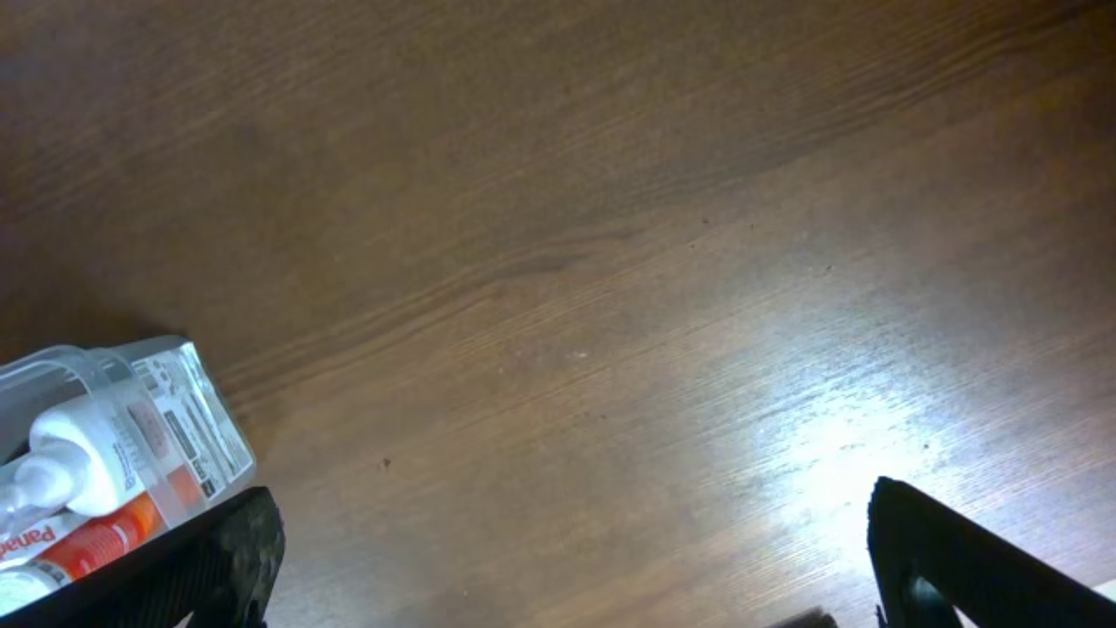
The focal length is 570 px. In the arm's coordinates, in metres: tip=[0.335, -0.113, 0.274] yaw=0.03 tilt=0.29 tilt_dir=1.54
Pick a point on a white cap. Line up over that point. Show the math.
White cap: at (47, 480)
Going straight down, the gripper lands at: (547, 303)
Error right in the image ≈ -0.241 m
Error up in the image ≈ -0.073 m
Image right, in the arm's axes = (cos(yaw), sin(yaw)) = (cos(0.03), sin(0.03)) = (1.000, 0.030)
Image up, in the arm's axes = (-sin(yaw), cos(yaw)) = (-0.030, 1.000)
Move = error right * image right + error up * image up = -0.241 * (1.000, 0.030) + (-0.073) * (-0.030, 1.000) = (-0.239, -0.080) m
Goal = tip + move = (0.335, -0.113) + (-0.239, -0.080) = (0.096, -0.193) m
Distance to move = sqrt((-0.239)^2 + (-0.080)^2) = 0.252 m
Lined up before moving (within 0.02 m)? 0.252 >= 0.02, so no
